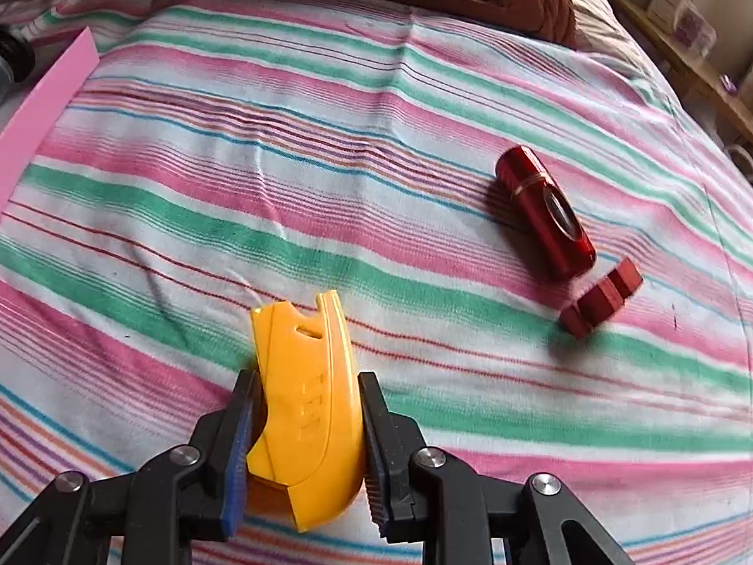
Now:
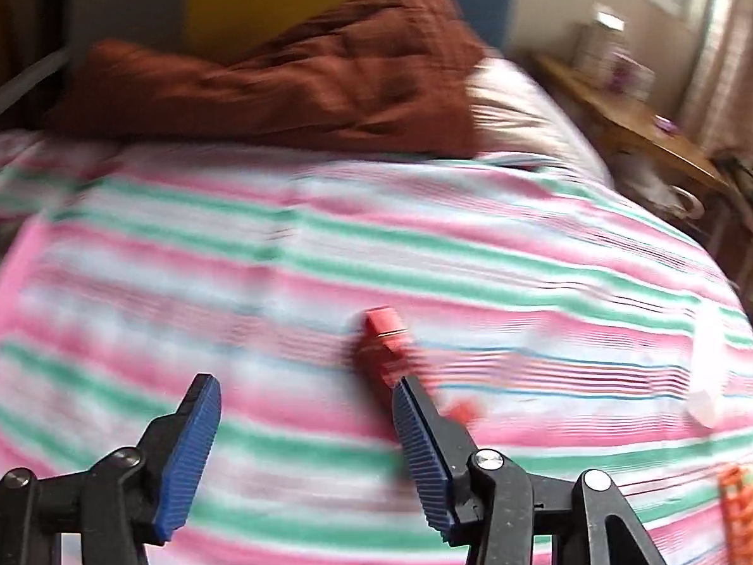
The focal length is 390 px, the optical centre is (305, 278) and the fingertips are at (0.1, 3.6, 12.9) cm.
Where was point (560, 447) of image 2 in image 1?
[683, 346]
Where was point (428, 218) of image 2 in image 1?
[544, 87]
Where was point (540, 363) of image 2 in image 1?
[660, 253]
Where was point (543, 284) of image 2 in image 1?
[652, 180]
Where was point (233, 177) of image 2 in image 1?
[330, 13]
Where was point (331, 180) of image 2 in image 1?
[441, 30]
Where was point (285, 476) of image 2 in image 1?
[434, 337]
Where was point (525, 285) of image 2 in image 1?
[638, 175]
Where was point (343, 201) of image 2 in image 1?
[459, 51]
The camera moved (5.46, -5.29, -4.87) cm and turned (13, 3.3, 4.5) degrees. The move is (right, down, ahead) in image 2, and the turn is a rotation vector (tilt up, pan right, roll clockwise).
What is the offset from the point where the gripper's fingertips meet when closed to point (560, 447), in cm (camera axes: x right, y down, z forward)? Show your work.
Same point in image 1: (683, 346)
Lens distortion: too large to triangulate
Estimated depth ≈ 19.5 cm
Right of the camera ≈ 16.5 cm
Down from the camera ≈ 10.9 cm
Offset = (right, down, depth) - fingertips = (16.5, 10.9, 19.5) - (0.1, 3.6, 12.9) = (16.4, 7.3, 6.6) cm
Between the fingers? no
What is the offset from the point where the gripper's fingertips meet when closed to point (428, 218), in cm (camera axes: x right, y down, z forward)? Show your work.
Same point in image 1: (544, 87)
Lens distortion: too large to triangulate
Estimated depth ≈ 32.4 cm
Right of the camera ≈ 10.7 cm
Down from the camera ≈ -5.2 cm
Offset = (right, down, depth) - fingertips = (10.7, -5.2, 32.4) - (0.1, 3.6, 12.9) = (10.6, -8.8, 19.5) cm
Between the fingers? no
